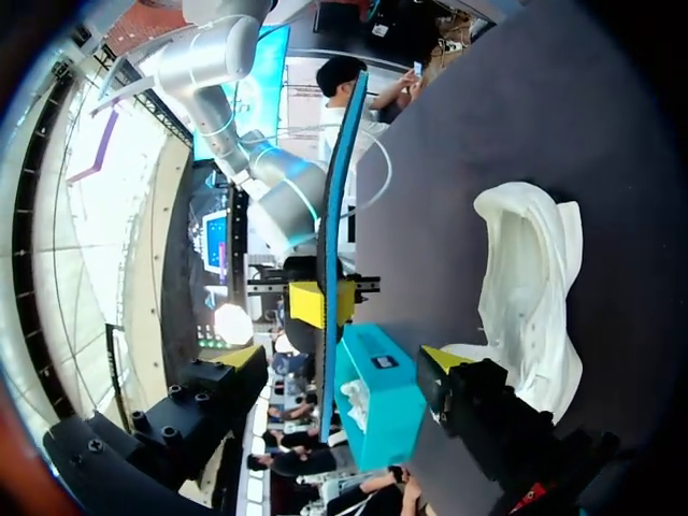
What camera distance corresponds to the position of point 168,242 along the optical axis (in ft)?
15.203

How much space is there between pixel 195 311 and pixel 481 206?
23.312ft

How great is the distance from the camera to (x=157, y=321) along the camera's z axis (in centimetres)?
407.6

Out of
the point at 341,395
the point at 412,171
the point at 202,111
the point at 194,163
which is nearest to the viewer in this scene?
the point at 202,111

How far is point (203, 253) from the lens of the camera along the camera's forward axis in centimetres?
557.3

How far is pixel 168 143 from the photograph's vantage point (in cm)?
396.4

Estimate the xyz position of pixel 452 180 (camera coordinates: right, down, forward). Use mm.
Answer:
(199, -150, 359)

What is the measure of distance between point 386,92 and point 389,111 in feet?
0.398

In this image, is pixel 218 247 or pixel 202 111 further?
pixel 218 247

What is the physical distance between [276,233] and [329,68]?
3.162 feet

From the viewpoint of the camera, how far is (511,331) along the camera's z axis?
192mm

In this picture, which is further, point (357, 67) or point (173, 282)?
point (173, 282)

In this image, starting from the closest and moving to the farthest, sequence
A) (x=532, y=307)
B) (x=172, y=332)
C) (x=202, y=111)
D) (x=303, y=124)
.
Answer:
(x=532, y=307) → (x=202, y=111) → (x=303, y=124) → (x=172, y=332)

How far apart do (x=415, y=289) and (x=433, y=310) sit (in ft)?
0.280

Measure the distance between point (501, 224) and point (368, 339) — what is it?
518 millimetres

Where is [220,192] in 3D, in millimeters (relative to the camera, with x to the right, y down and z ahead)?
(-3481, -2009, 5653)

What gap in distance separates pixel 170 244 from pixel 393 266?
20.375 ft

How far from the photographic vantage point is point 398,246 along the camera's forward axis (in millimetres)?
596

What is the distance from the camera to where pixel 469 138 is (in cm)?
29.5

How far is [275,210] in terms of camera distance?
1.150ft

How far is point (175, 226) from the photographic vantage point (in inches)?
191.39

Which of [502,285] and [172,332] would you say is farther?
[172,332]

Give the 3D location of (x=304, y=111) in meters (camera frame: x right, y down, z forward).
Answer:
(-0.646, -2.609, 3.252)
